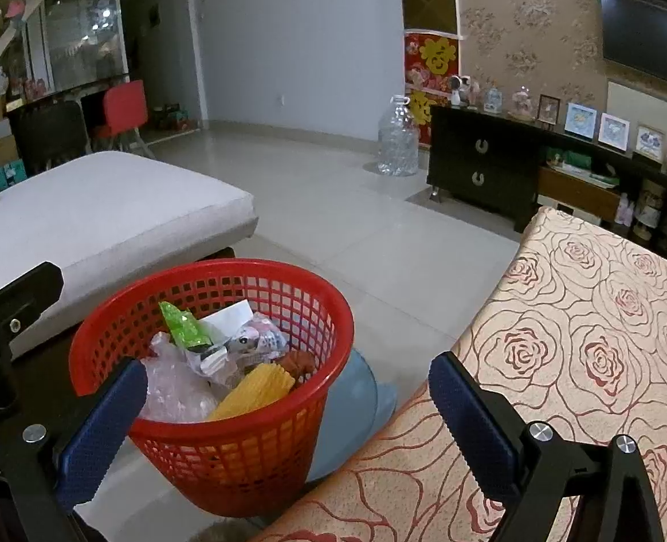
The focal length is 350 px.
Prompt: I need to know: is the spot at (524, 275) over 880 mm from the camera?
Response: nope

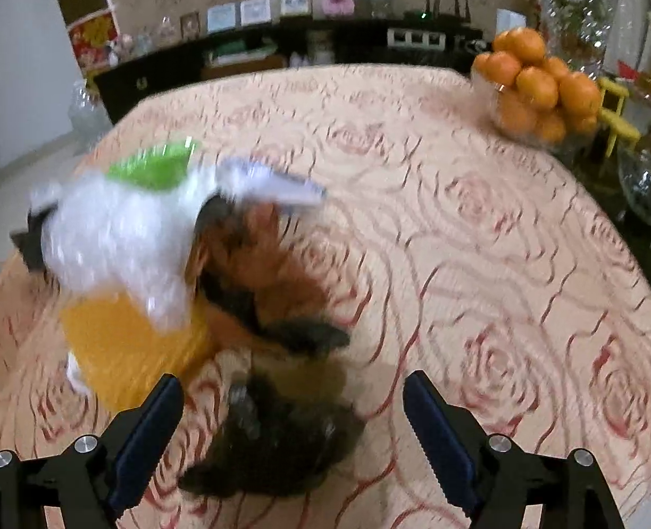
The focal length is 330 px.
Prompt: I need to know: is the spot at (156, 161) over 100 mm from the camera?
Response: yep

